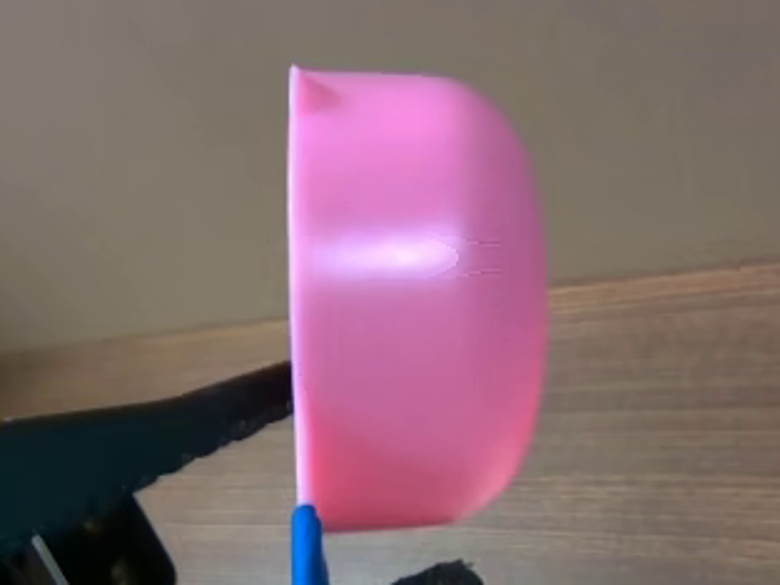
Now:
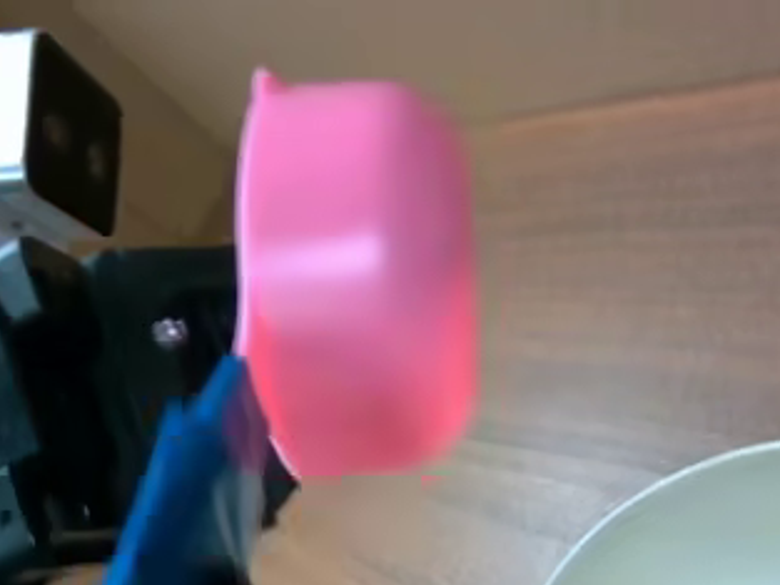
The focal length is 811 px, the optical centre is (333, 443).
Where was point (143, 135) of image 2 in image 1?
out of view
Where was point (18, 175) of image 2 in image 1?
moved
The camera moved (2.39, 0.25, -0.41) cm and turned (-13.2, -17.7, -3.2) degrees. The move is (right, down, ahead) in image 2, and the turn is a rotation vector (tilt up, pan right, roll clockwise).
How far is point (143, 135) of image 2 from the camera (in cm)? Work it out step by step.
Match in image 1: out of view, so can't triangulate
Depth by eye ≈ 83.9 cm
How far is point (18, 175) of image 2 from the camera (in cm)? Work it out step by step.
Match in image 1: it moved, so can't triangulate
Depth by eye ≈ 18.4 cm
